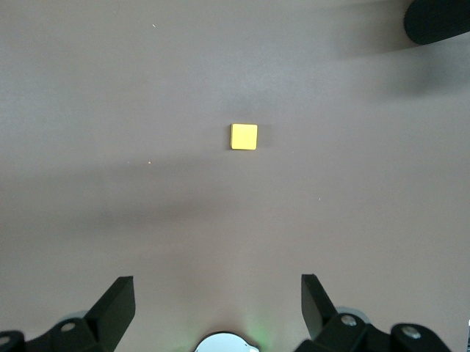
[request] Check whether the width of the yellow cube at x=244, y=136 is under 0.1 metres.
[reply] Yes
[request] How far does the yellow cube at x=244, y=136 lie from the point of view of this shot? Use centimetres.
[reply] 57.5 centimetres
